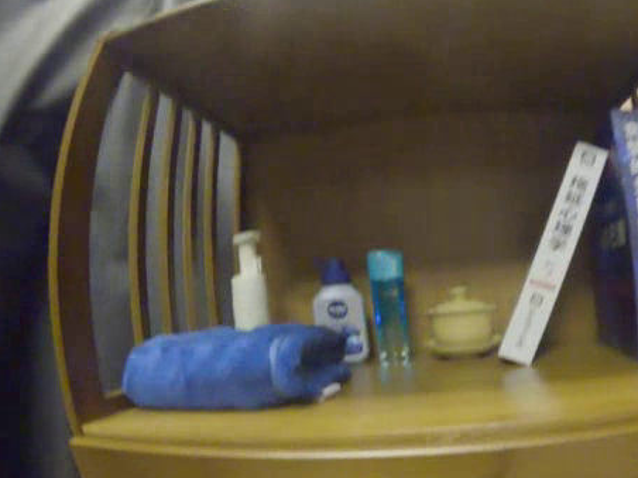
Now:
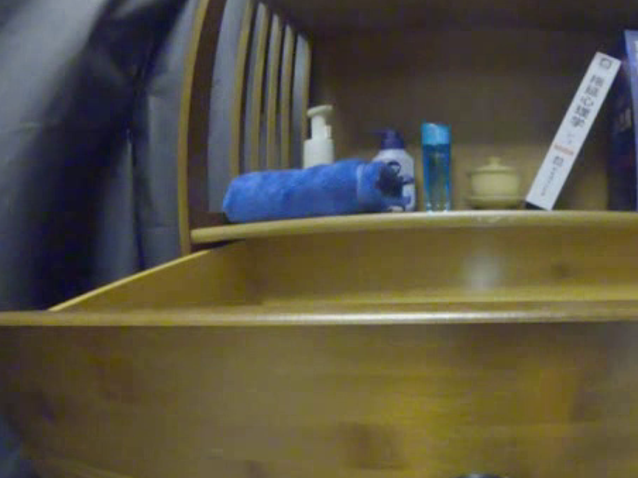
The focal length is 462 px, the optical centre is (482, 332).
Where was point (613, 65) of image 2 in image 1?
[598, 159]
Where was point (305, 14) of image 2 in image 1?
[228, 107]
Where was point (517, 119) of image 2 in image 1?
[486, 232]
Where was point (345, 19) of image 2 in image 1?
[277, 110]
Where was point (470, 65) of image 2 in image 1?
[425, 166]
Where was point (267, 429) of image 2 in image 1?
out of view
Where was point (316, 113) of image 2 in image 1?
[243, 241]
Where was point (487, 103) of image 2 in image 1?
[449, 214]
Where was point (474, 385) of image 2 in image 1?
out of view
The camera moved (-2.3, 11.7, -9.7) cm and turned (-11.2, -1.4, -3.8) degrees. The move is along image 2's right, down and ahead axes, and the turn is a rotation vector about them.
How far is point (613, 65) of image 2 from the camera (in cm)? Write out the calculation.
Same point in image 1: (598, 159)
Lens distortion: too large to triangulate
Depth ≈ 46.2 cm
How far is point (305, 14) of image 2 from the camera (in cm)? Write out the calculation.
Same point in image 1: (228, 107)
Lens distortion: too large to triangulate
Depth ≈ 47.4 cm
